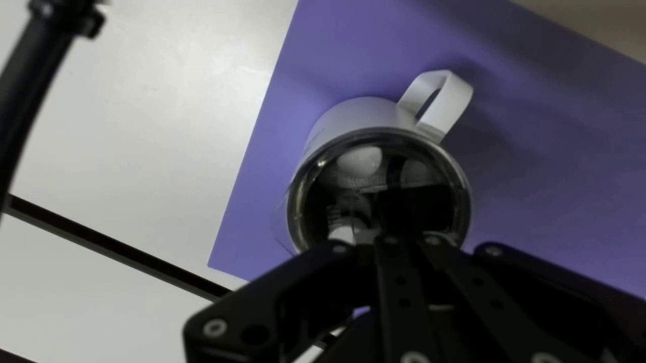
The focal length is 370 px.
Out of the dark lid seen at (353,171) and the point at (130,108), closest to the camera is the dark lid seen at (353,171).
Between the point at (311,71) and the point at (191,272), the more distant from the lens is the point at (191,272).
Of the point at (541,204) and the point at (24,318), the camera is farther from the point at (24,318).
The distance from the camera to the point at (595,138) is 24.5 centimetres.
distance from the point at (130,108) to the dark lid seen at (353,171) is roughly 17.9 centimetres
